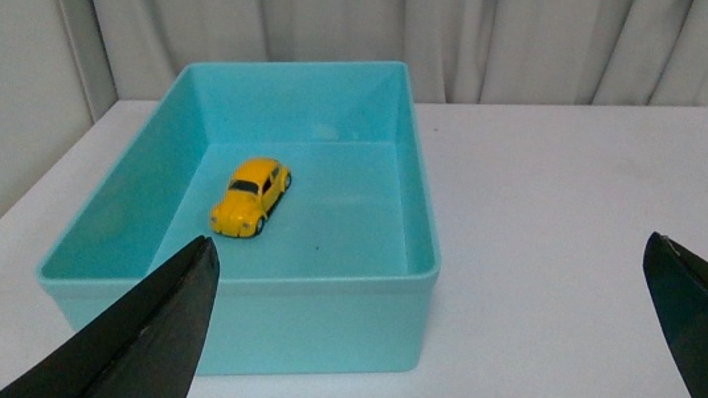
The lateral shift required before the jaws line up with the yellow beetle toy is twelve centimetres to the left.
